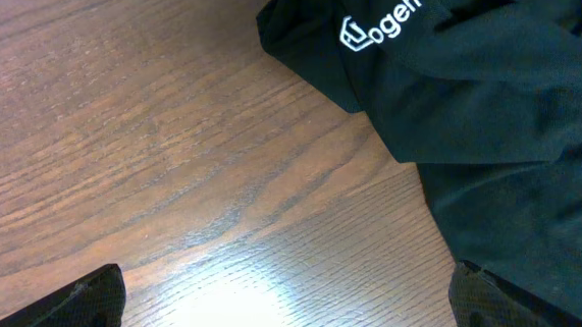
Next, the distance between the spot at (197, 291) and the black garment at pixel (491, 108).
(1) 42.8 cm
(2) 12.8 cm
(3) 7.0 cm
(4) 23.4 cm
(4) 23.4 cm
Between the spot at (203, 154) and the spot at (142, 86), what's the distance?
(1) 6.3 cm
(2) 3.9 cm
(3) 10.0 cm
(1) 6.3 cm
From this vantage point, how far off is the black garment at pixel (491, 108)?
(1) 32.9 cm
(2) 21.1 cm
(2) 21.1 cm
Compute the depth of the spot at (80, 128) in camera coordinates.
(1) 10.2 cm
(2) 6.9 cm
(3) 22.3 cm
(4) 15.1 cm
(3) 22.3 cm
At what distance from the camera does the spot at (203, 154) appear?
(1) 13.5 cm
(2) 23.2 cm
(2) 23.2 cm
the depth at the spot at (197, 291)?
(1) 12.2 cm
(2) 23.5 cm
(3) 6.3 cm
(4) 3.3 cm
(2) 23.5 cm
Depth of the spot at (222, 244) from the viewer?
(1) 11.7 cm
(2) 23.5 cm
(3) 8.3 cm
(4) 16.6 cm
(2) 23.5 cm
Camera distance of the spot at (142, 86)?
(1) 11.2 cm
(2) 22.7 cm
(2) 22.7 cm
